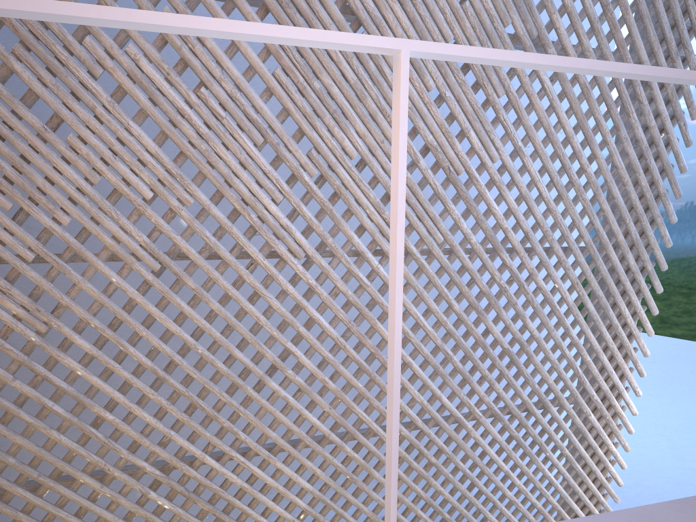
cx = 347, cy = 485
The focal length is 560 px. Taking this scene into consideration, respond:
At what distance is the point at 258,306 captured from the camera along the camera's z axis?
330cm

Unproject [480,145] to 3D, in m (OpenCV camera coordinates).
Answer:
(0.53, -1.36, 2.23)

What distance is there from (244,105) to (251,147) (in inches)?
4.7

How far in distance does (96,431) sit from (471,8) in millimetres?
2048

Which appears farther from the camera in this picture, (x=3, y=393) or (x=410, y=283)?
(x=3, y=393)

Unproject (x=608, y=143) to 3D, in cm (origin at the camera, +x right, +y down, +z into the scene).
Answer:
(116, -153, 250)

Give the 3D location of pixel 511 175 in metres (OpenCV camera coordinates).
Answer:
(0.69, -1.31, 2.36)

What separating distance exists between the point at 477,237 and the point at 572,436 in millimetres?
1473

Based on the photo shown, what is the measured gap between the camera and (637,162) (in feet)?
8.52

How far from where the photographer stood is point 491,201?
2343mm

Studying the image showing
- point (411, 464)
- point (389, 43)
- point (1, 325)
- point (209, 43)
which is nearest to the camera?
point (389, 43)

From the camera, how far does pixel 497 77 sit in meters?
2.17

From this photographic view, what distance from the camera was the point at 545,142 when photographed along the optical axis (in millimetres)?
2426

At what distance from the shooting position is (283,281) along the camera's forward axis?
2.09 m

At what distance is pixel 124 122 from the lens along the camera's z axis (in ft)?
5.62

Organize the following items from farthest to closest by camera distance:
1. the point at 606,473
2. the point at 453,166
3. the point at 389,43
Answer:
the point at 606,473 → the point at 453,166 → the point at 389,43

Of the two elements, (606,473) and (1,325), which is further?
(606,473)

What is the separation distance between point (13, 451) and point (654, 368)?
864 cm

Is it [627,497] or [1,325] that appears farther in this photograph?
[627,497]

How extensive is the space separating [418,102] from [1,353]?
2.38 meters

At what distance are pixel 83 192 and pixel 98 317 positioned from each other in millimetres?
1360

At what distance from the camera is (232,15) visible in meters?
2.74

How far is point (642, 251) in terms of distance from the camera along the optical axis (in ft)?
9.22
